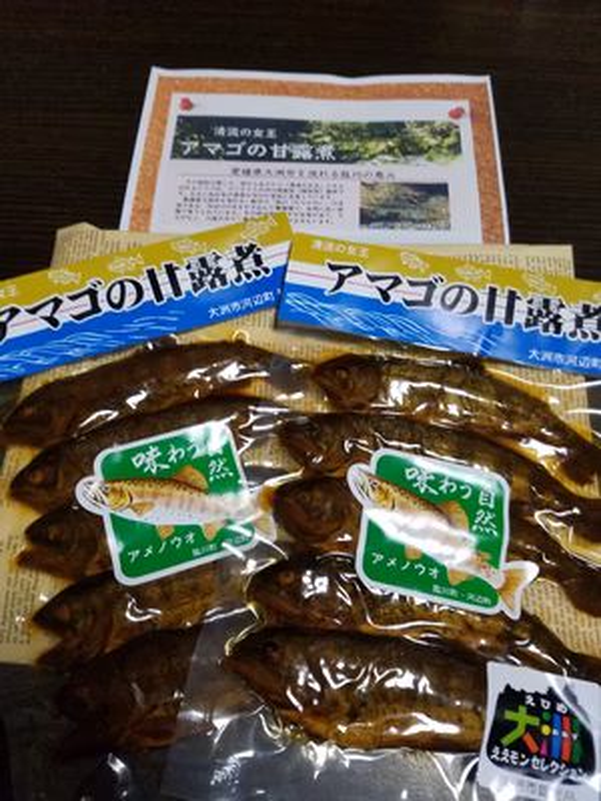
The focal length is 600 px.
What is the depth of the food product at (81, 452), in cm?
27.0
